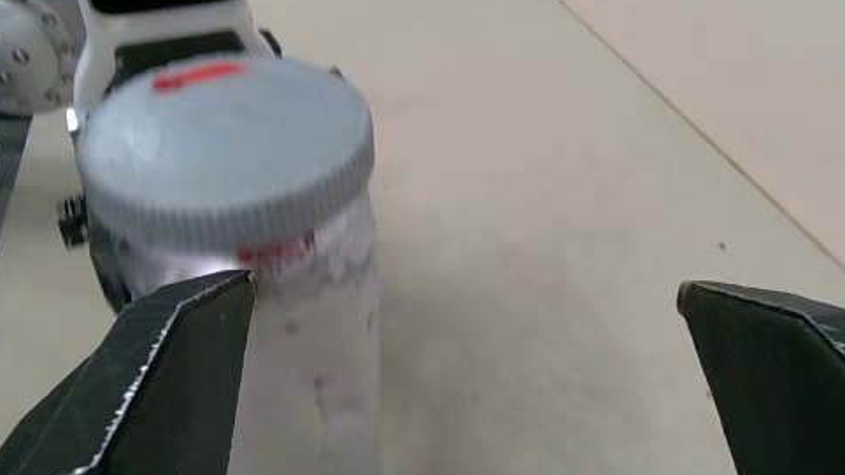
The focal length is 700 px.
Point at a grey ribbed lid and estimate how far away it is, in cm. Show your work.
Location: (218, 153)
Endpoints: (78, 152), (372, 152)
Apparent size = 372 − 78 = 294 px
Physical size ≈ 4.9 cm
Depth = focal length × physical size ÷ apparent size = 700 × 4.9 ÷ 294 = 11.7 cm
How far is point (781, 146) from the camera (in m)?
0.432
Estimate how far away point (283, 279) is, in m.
0.113
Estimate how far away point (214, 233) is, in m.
0.104
